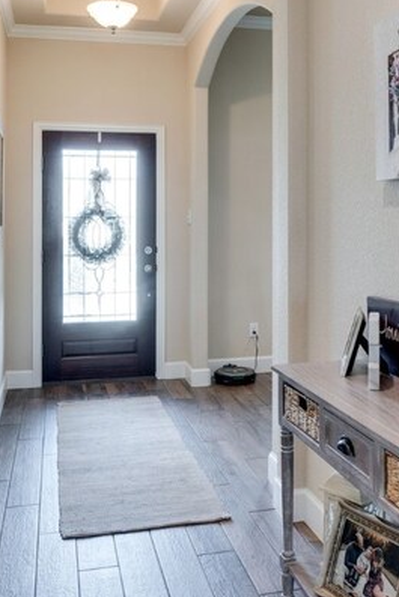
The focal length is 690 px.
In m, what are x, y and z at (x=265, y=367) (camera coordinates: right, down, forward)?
(0.59, 0.58, 6.07)

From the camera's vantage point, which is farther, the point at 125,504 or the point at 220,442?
the point at 220,442

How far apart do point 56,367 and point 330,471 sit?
3.35 meters

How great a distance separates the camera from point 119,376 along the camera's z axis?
5862 millimetres

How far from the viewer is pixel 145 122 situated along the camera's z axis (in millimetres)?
5629

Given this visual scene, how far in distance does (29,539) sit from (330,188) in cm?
192

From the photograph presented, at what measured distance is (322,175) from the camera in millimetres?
2763

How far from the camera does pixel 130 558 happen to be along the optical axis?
283 cm

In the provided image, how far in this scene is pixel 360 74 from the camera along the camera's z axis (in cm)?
240

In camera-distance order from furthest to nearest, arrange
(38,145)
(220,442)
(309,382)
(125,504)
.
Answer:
(38,145), (220,442), (125,504), (309,382)

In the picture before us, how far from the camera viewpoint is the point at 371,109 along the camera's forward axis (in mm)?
2326

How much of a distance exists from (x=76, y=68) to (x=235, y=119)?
138cm

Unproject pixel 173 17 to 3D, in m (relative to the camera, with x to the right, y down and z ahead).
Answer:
(-0.19, -2.16, 5.07)

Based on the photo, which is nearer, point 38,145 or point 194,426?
point 194,426

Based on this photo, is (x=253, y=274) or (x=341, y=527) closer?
(x=341, y=527)

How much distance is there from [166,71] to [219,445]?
125 inches

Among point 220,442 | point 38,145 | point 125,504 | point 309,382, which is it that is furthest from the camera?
point 38,145

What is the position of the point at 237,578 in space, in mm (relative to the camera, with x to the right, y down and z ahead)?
(144, 1012, 2652)

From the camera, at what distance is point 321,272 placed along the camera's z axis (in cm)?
283

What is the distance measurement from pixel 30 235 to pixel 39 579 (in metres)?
3.31

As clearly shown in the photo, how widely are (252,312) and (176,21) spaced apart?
8.16 ft

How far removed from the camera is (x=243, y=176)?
581 centimetres

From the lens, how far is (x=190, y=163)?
18.5 ft
